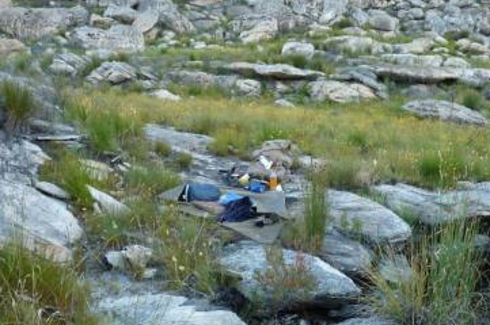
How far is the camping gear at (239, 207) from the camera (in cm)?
500.0
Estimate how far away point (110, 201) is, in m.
4.51
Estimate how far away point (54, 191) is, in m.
4.52
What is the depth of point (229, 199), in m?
5.27
